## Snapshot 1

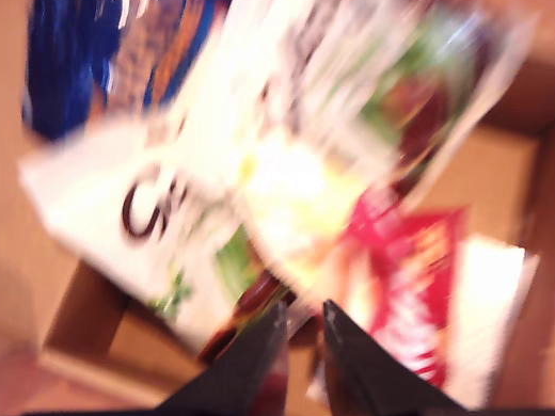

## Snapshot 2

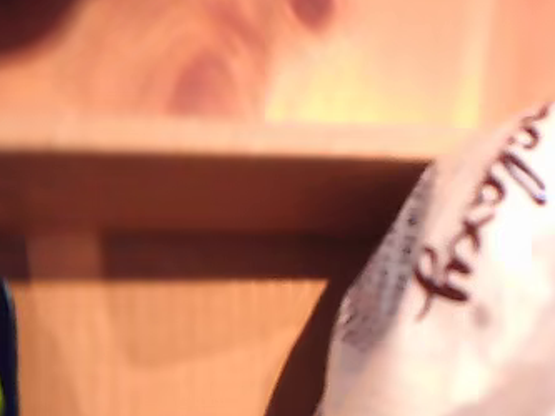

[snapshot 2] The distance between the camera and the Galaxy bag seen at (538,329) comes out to 8 centimeters.
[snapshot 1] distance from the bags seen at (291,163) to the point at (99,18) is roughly 10 centimeters
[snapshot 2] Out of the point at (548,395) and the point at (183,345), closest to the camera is the point at (548,395).
